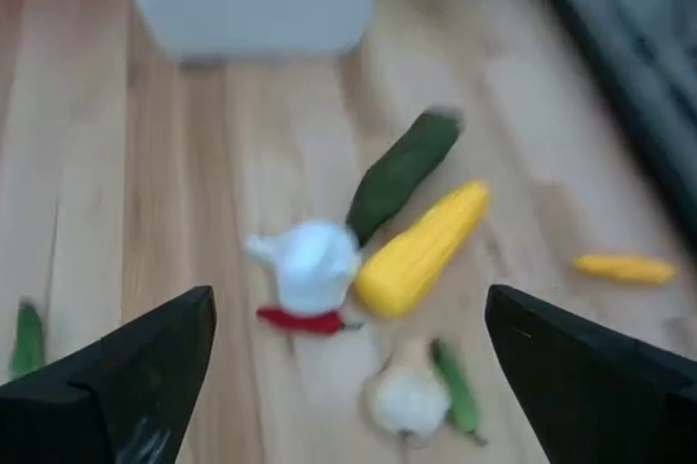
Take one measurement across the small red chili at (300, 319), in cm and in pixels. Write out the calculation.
Real size ~ 6.6 cm
Opposite edges: (258, 316), (362, 325)
Size in pixels = sqrt((362 - 258)**2 + (325 - 316)**2) = 104 px
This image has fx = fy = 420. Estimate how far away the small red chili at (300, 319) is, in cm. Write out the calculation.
Depth = focal length * real size / size in pixels = 420 * 6.6 / 104 = 26.7 cm
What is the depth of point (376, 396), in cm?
22.5
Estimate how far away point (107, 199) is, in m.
0.293
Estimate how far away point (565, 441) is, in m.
0.078
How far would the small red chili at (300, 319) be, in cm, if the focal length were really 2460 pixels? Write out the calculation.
Depth = focal length * real size / size in pixels = 2460 * 6.6 / 104 = 156.1 cm
